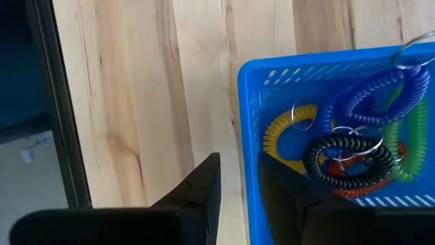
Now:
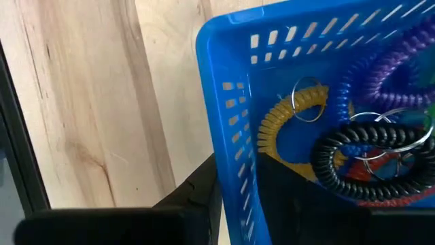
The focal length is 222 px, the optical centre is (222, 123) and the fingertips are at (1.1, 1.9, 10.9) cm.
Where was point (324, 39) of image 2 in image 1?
[317, 74]
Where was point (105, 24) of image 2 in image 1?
[151, 45]
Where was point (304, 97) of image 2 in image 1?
[300, 112]
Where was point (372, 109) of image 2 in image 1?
[347, 124]
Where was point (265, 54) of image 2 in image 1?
[276, 80]
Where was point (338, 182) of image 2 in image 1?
[320, 175]
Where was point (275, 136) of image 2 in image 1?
[277, 139]
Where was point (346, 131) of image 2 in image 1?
[328, 139]
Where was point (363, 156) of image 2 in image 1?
[338, 158]
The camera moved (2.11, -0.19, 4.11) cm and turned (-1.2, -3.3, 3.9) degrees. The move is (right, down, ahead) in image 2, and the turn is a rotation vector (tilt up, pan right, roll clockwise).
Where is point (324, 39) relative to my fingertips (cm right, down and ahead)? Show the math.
Same point in image 1: (317, 74)
Lens distortion: small
With the camera's turn undone = (317, 74) rotated by (1.2, 3.3, -3.9) degrees = (329, 61)
Shift in y = 61 − 39 = 22 px
Pixels from centre = 61 − 123 = -62 px
Depth = (focal length × move down − pixels from centre × move ahead) ÷ shift = (222 × (-0.19) − (-62) × 4.11) ÷ 22 = (-42.18 − (-254.82)) ÷ 22 = 212.64 ÷ 22 = 9.7 cm
Right of the camera = (x − centre x) × depth ÷ focal length = (324 − 222) × 9.7 ÷ 222 = 4.5 cm
Down from the camera = (y − centre y) × depth ÷ focal length = (39 − 123) × 9.7 ÷ 222 = -3.7 cm
From the fingertips = (right, down, depth) − fingertips = (4.5, -3.7, 9.7) − (1.1, 1.9, 10.9) = (3.4, -5.6, -1.2) cm
Between the fingers? no
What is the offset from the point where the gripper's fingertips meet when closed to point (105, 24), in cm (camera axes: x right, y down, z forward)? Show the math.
Same point in image 1: (151, 45)
Lens distortion: small
With the camera's turn undone = (151, 45) rotated by (1.2, 3.3, -3.9) degrees = (159, 46)
Shift in x = 159 − 105 = 54 px
Pixels from centre = 159 − 222 = -63 px
Depth = (focal length × move right − pixels from centre × move ahead) ÷ shift = (222 × 2.11 − (-63) × 4.11) ÷ 54 = (468.42 − (-258.93)) ÷ 54 = 727.35 ÷ 54 = 13.5 cm
Right of the camera = (x − centre x) × depth ÷ focal length = (105 − 222) × 13.5 ÷ 222 = -7.1 cm
Down from the camera = (y − centre y) × depth ÷ focal length = (24 − 123) × 13.5 ÷ 222 = -6.0 cm
From the fingertips = (right, down, depth) − fingertips = (-7.1, -6.0, 13.5) − (1.1, 1.9, 10.9) = (-8.2, -7.9, 2.6) cm
Between the fingers? no
